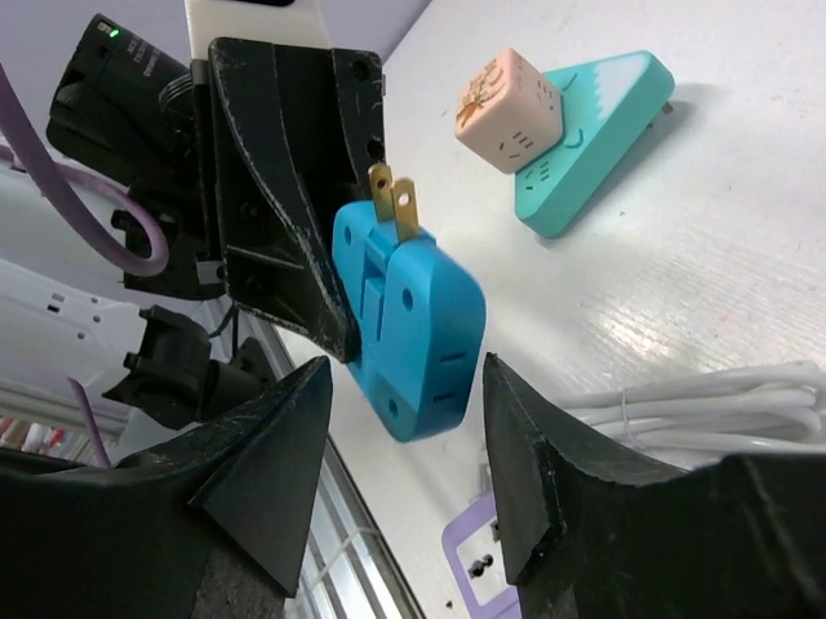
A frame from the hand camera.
Horizontal alignment with the pinkish cube @ (509, 119) requires moving which way, left or right?
1. left 2. right
=> 2.
In the left-right direction, how far is the blue two-prong plug @ (417, 303) from the fingers? Measure in m.
=> right by 0.004 m
How far back from the lens is the blue two-prong plug @ (417, 303)?
1. 0.121 m 2. 0.211 m 3. 0.040 m 4. 0.069 m
=> 1.
